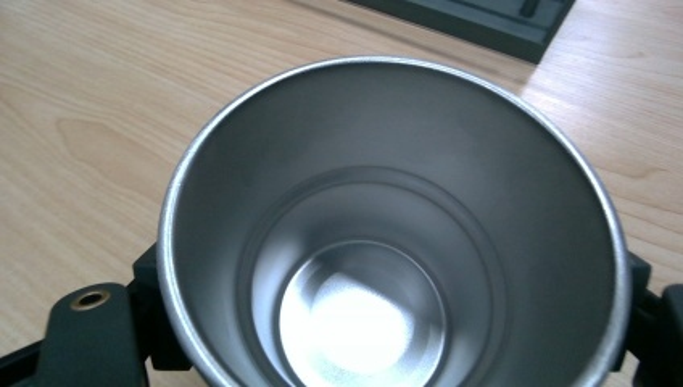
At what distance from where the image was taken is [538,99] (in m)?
0.198

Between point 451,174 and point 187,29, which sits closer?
point 451,174

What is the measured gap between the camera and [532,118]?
0.062 m

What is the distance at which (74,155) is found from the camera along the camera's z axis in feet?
0.576

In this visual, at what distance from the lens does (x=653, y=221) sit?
155 mm

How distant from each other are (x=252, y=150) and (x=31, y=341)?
12.6 cm

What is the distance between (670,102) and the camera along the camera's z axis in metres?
0.196

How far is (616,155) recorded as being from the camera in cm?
17.5

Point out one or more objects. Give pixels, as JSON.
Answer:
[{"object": "steel cup", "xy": [395, 234]}]

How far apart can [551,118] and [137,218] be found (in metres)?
0.215

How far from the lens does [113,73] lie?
0.210 metres

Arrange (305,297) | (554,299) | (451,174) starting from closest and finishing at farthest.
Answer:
(554,299) < (451,174) < (305,297)

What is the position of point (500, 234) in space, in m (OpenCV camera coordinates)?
(0.035, 0.009, 0.077)

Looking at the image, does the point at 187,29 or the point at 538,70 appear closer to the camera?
the point at 538,70

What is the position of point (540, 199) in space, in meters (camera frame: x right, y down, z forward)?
(0.037, 0.001, 0.065)

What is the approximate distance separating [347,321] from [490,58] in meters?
0.189

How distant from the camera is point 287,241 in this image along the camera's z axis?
0.099 meters

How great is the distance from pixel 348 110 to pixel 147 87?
0.176 meters
